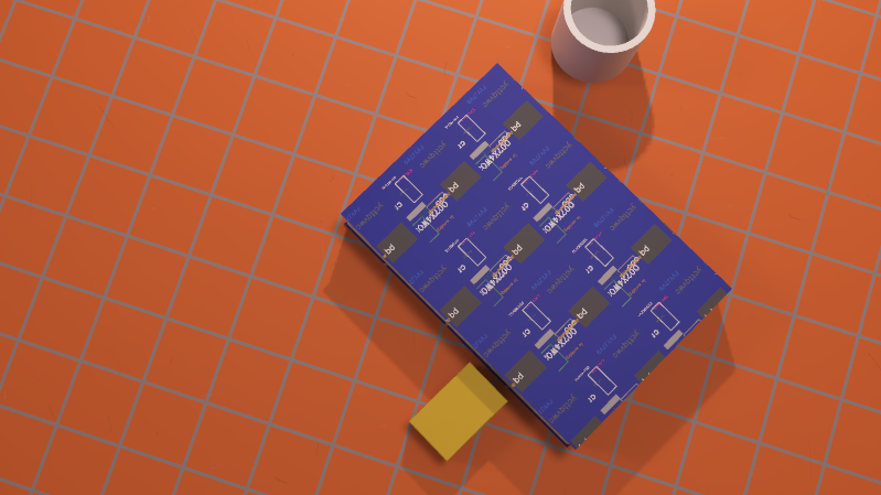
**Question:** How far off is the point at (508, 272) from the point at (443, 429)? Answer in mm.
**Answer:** 106

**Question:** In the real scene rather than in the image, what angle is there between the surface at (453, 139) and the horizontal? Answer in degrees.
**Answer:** 0

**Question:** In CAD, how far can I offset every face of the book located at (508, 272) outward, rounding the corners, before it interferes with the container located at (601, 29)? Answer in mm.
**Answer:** 39

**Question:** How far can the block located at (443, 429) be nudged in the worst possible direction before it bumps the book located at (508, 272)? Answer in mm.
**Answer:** 7

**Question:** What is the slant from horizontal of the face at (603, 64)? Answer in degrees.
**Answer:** 90

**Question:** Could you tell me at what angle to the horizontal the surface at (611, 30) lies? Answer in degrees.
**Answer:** 0

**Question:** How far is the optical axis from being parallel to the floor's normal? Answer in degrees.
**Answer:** 9

